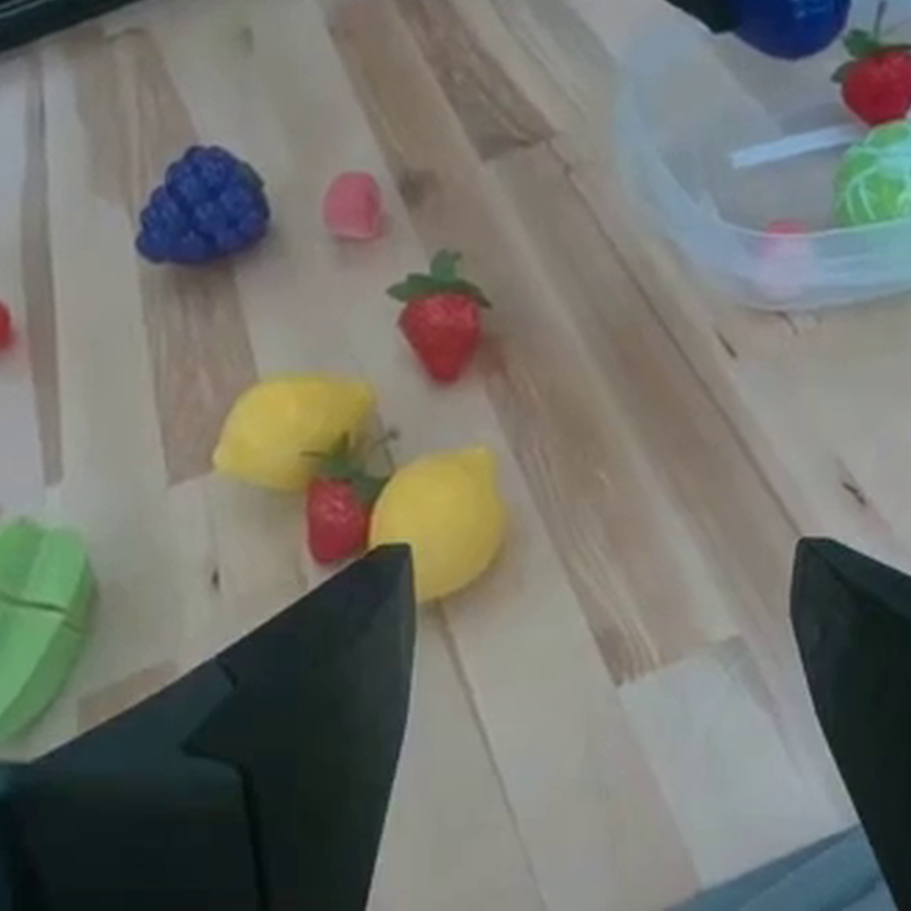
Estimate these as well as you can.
Query: Left/right offset of the small pink fruit seen at (356, 194) with respect to the end effector? No need to be exact.
Result: Left: 87 mm.
Query: The gripper tips — how far from the red toy strawberry seen at (441, 315)? No need to be exact.
Result: 253 mm.
Query: Is the small red strawberry seen at (342, 485) leftward or rightward of the gripper?
Result: Left.
Query: would 160 mm of forward travel leave the gripper short of the small pink fruit seen at (356, 194)
Reply YES or NO.
Result: YES.
